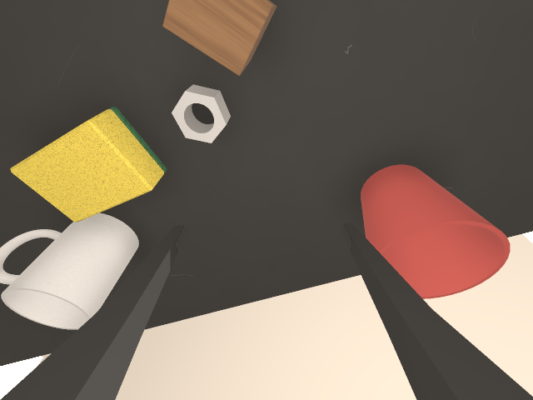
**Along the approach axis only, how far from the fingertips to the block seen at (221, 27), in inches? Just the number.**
1.8

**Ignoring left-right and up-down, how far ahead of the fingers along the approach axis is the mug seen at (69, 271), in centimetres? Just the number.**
7.7

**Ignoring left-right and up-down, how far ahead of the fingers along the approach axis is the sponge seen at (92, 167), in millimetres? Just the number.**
95

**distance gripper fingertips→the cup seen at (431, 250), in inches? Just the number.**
7.2

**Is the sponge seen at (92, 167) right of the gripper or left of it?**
left

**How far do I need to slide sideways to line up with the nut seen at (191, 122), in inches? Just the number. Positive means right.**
-2.4

